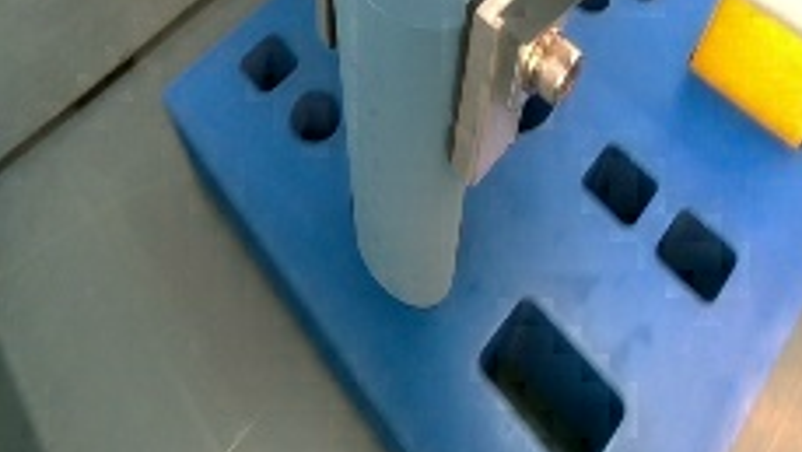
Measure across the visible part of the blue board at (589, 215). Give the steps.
Actual span ≈ 17.5 cm
Edges: (350, 385), (733, 113)
Span in the image = √((733 - 350)² + (385 - 113)²) = 470 px
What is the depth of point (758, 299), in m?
0.189
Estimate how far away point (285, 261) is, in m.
0.206
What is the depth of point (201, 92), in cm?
24.3
